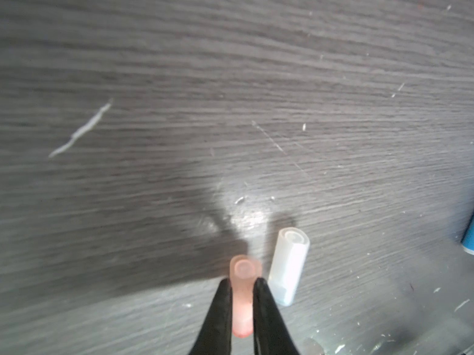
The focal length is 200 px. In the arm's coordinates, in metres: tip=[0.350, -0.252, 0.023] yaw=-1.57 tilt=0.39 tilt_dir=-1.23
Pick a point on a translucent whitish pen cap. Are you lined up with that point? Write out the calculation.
Translucent whitish pen cap: at (291, 248)
Where the gripper would land: (239, 292)
Error right in the image: about 0.028 m
Error up in the image: about 0.015 m
Image right, in the arm's axes = (cos(yaw), sin(yaw)) = (cos(-1.57), sin(-1.57)) = (0.001, -1.000)
Image up, in the arm's axes = (-sin(yaw), cos(yaw)) = (1.000, 0.001)
Move = error right * image right + error up * image up = 0.028 * (0.001, -1.000) + 0.015 * (1.000, 0.001) = (0.015, -0.028) m
Goal = tip + move = (0.350, -0.252) + (0.015, -0.028) = (0.365, -0.280) m
Distance to move = sqrt(0.015^2 + (-0.028)^2) = 0.032 m
Lined up (within 0.02 m)? 0.032 >= 0.02, so no
